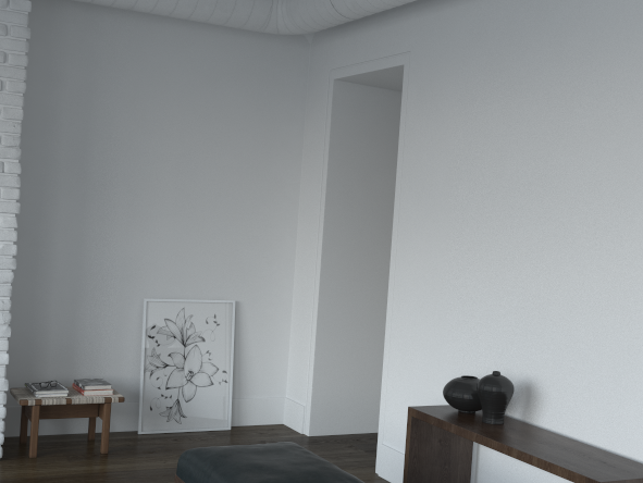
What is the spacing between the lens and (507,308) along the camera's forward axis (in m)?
4.67

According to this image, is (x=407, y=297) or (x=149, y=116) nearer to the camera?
(x=407, y=297)

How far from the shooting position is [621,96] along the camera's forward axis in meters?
4.03

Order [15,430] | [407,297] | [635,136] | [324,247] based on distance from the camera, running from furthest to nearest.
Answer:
[324,247] → [15,430] → [407,297] → [635,136]

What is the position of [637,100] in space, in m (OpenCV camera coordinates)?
(1.31, -0.59, 3.94)

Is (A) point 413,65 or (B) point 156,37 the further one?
(B) point 156,37

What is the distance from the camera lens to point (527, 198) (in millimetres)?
4578

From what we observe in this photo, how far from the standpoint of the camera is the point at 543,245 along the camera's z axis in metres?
4.45

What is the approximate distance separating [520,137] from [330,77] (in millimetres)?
2244

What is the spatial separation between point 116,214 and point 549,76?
10.3 ft

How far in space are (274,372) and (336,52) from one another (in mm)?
2289

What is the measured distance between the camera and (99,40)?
20.6 ft

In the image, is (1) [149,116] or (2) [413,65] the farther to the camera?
(1) [149,116]

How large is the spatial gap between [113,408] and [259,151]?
1.99 m

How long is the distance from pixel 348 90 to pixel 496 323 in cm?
246

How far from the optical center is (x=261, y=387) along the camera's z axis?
6890mm

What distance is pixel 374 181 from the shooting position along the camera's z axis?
6742 mm

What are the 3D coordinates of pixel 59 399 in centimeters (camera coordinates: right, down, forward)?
(-152, 92, 574)

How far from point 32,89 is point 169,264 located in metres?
1.41

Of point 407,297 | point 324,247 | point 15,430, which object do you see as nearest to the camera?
point 407,297

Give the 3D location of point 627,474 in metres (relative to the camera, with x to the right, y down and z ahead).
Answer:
(1.15, 0.88, 3.56)

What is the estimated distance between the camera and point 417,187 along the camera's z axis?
550 cm

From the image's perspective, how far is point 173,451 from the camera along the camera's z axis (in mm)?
6007
